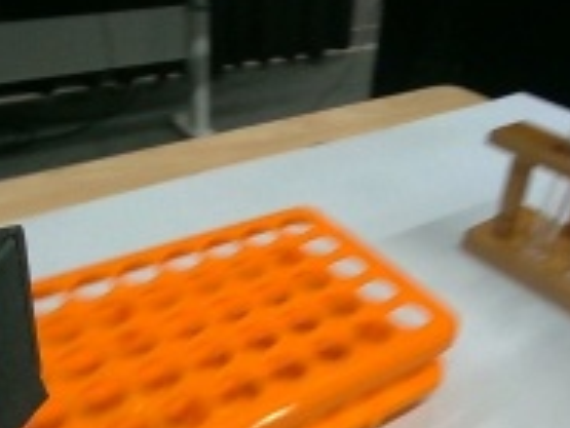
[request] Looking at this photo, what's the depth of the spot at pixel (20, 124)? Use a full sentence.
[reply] The spot at pixel (20, 124) appears at a camera distance of 2.03 m.
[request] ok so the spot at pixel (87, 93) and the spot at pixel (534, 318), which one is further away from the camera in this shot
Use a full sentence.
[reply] Between the spot at pixel (534, 318) and the spot at pixel (87, 93), the one that lies farther from the camera is the spot at pixel (87, 93).
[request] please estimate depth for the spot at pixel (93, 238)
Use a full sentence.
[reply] The range from the camera to the spot at pixel (93, 238) is 0.42 m.
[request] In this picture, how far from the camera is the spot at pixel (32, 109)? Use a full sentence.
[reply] The distance from the camera to the spot at pixel (32, 109) is 2.13 m.
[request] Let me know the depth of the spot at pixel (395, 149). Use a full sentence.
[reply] Measured from the camera, the spot at pixel (395, 149) is 0.57 m away.
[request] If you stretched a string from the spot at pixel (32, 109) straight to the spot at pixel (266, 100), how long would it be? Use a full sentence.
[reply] The real-world distance between the spot at pixel (32, 109) and the spot at pixel (266, 100) is approximately 0.77 m.
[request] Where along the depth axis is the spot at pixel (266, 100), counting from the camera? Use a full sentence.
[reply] The distance between the lens and the spot at pixel (266, 100) is 2.34 m.
